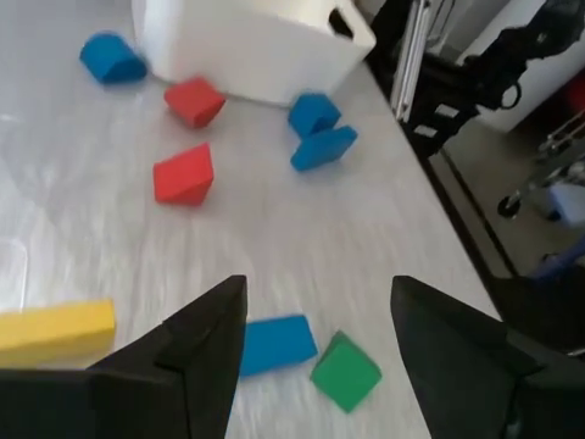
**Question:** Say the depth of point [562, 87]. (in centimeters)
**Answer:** 295.5 centimeters from the camera.

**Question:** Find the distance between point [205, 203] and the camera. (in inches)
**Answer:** Maybe 10.3 inches.

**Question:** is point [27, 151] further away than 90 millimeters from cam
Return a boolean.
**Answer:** true

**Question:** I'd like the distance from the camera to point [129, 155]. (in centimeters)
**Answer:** Estimated at 25.4 centimeters.

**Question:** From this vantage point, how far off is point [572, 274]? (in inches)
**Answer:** I'd say 32.2 inches.

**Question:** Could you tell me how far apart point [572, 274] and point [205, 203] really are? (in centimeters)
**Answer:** roughly 84.5 centimeters

